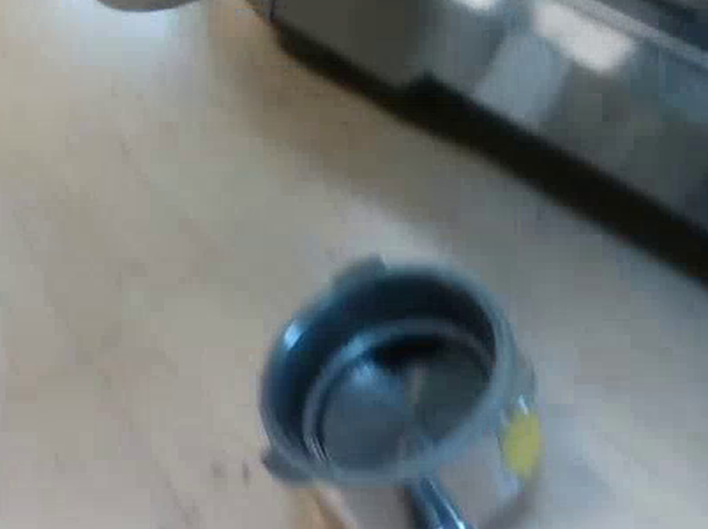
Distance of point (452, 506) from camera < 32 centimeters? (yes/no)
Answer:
Yes
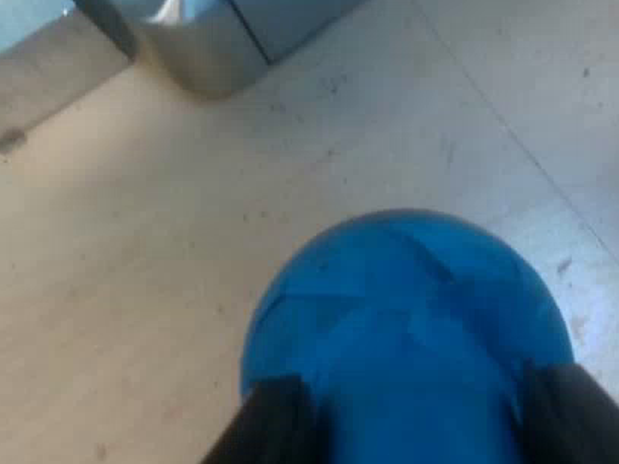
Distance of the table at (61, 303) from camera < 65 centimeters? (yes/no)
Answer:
Yes
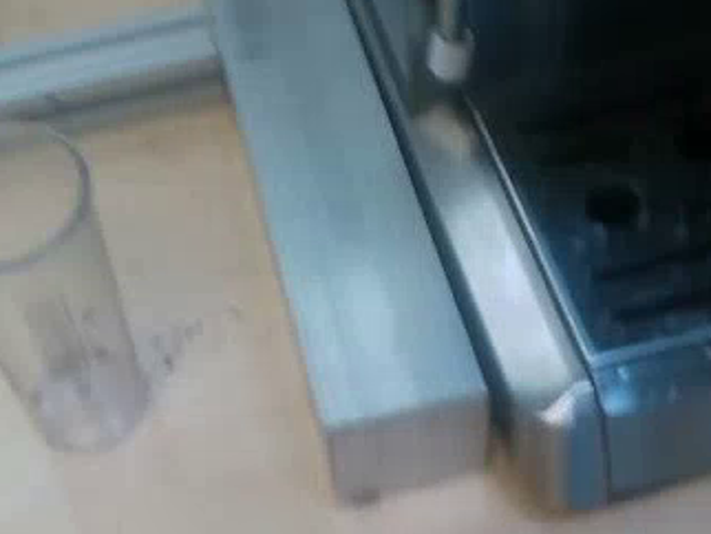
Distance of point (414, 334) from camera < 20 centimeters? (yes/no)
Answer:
No
